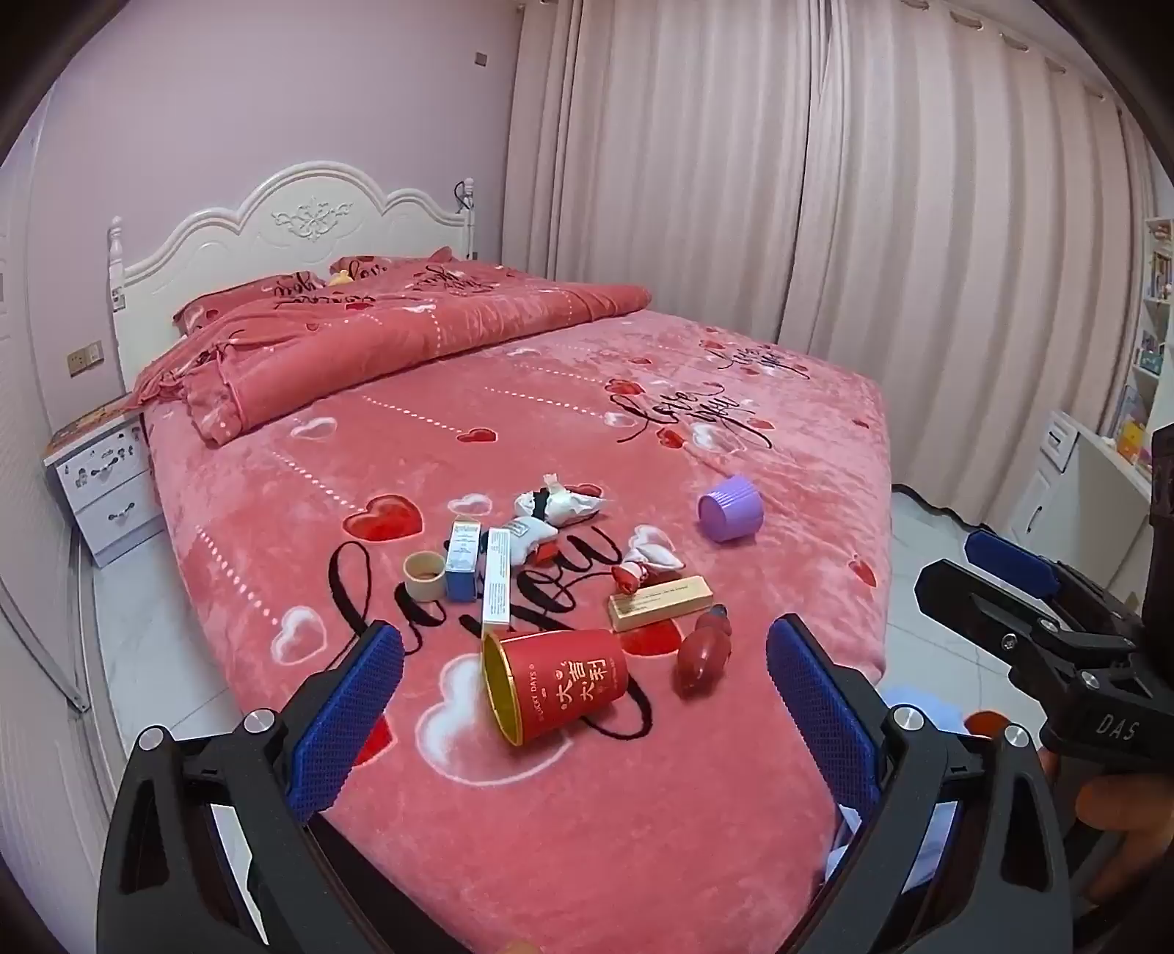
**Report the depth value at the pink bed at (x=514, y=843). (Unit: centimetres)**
Approximately 20.7 centimetres.

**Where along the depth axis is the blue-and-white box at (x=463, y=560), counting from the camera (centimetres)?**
The blue-and-white box at (x=463, y=560) sits about 36.9 centimetres away.

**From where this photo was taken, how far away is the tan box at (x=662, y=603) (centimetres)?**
The camera is 37.3 centimetres from the tan box at (x=662, y=603).

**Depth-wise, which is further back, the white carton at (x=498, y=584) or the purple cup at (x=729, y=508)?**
The purple cup is the more distant one.

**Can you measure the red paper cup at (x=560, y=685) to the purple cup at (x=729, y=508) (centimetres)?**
Roughly 27.4 centimetres in a straight line.

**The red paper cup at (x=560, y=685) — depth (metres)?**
The red paper cup at (x=560, y=685) sits about 0.254 metres away.

